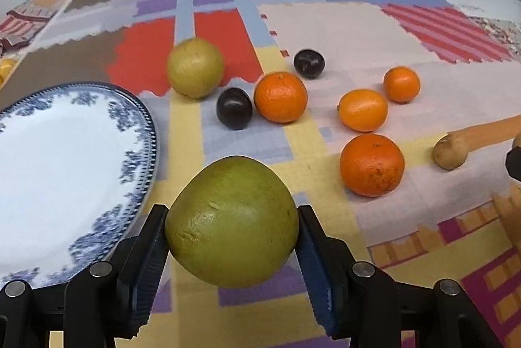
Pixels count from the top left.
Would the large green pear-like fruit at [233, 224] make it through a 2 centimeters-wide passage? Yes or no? no
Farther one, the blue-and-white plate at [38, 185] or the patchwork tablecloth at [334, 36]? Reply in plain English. The patchwork tablecloth, by depth.
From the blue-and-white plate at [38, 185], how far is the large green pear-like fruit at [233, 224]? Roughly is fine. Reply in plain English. approx 18 centimeters
